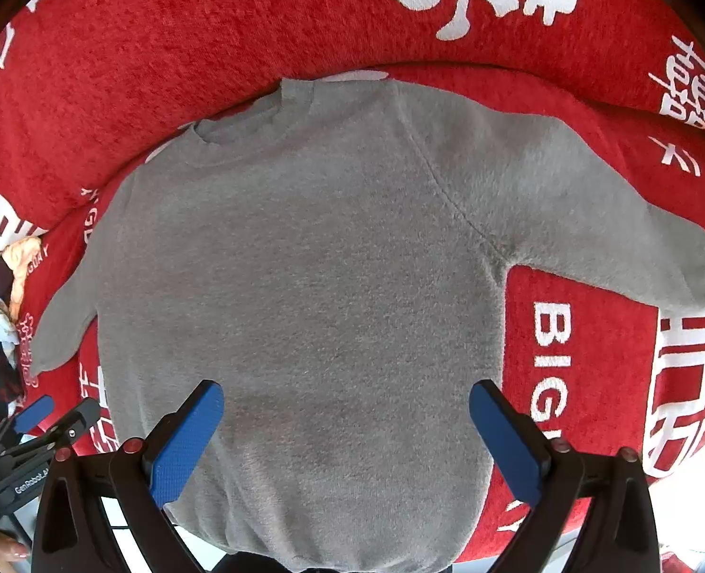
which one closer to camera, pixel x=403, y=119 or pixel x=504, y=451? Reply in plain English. Going with pixel x=504, y=451.
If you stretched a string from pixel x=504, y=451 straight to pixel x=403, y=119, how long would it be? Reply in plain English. It's about 25.1 cm.
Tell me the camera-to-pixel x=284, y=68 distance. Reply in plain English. Maybe 22.5 cm.
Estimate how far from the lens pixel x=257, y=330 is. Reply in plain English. Approximately 22.0 cm.
